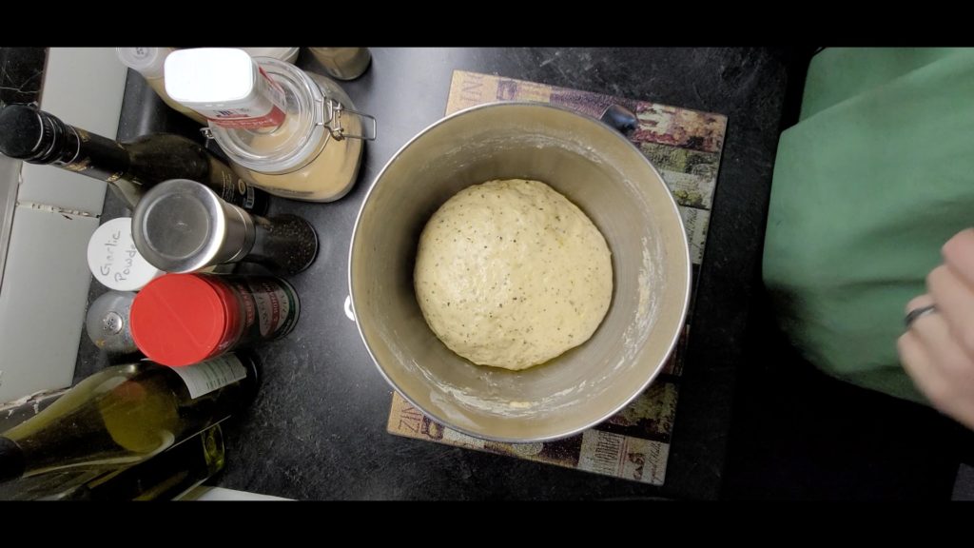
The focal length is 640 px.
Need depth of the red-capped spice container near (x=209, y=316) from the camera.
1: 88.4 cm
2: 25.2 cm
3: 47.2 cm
3
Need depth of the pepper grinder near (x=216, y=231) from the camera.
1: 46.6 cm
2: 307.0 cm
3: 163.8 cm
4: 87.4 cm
1
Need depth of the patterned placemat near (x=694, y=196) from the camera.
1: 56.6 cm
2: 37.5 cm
1
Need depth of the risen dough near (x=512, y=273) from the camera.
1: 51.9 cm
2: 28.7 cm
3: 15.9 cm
1
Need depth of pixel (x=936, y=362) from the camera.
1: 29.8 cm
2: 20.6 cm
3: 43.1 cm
3
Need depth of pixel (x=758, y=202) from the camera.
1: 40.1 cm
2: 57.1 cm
2
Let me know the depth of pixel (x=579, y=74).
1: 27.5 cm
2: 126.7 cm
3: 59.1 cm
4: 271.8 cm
3
